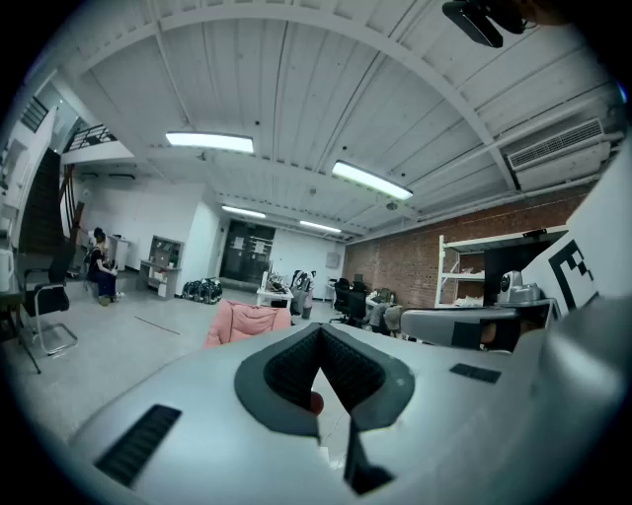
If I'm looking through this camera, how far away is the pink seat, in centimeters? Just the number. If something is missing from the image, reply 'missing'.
108
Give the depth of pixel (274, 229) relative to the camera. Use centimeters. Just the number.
527
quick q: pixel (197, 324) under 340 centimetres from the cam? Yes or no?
yes
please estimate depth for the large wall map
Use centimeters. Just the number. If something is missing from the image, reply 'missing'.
missing
